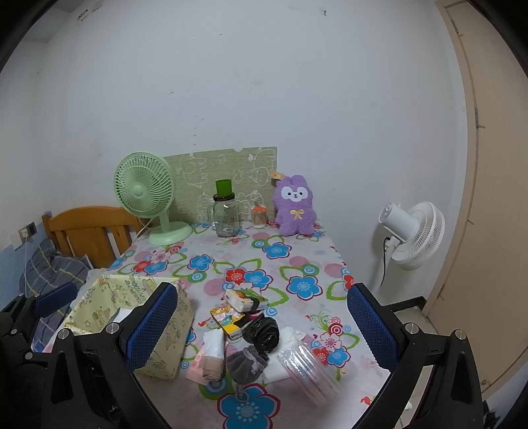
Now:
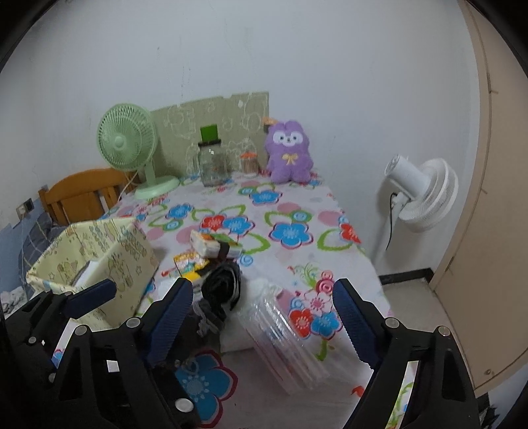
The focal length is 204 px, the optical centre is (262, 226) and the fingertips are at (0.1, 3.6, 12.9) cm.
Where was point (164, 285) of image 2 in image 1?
[210, 336]
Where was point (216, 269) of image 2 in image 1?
[264, 326]
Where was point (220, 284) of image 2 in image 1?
[270, 338]
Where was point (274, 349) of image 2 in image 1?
[307, 376]
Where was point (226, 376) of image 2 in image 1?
[271, 400]
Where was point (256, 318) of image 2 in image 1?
[292, 357]
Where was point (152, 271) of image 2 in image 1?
[190, 322]
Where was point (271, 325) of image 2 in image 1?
[304, 360]
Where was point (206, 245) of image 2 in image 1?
[243, 303]
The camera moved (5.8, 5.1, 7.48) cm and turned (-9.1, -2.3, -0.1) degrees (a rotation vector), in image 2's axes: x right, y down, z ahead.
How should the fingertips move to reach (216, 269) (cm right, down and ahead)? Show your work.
Same point in image 1: (264, 326)
Lens distortion: small
With the camera's turn undone = (264, 326) rotated by (9.1, 2.3, 0.1) degrees = (272, 289)
Shift in x = 272 − 216 = 56 px
Pixels from centre = 272 − 262 = 10 px
Depth = (focal length × move right − pixels from centre × move ahead) / shift = (204 × 5.8 − 10 × 7.48) / 56 = (1183.2 − 74.8) / 56 = 1108.4 / 56 = 19.8 cm
Right of the camera ≈ -4.6 cm
Down from the camera ≈ 4.3 cm
From the fingertips = (right, down, depth) − fingertips = (-4.6, 4.3, 19.8) − (0.1, 3.6, 12.9) = (-4.7, 0.7, 6.9) cm
Would closing now pinch that exact spot? no
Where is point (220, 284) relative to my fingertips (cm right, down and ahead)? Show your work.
Same point in image 1: (270, 338)
Lens distortion: large, but it has little effect on this depth
With the camera's turn undone = (270, 338) rotated by (9.1, 2.3, 0.1) degrees = (277, 299)
Shift in x = 277 − 220 = 57 px
Pixels from centre = 277 − 262 = 15 px
Depth = (focal length × move right − pixels from centre × move ahead) / shift = (204 × 5.8 − 15 × 7.48) / 57 = (1183.2 − 112.2) / 57 = 1071 / 57 = 18.8 cm
Right of the camera ≈ -4.1 cm
Down from the camera ≈ 5.7 cm
From the fingertips = (right, down, depth) − fingertips = (-4.1, 5.7, 18.8) − (0.1, 3.6, 12.9) = (-4.2, 2.1, 5.9) cm
Would closing now pinch that exact spot? no
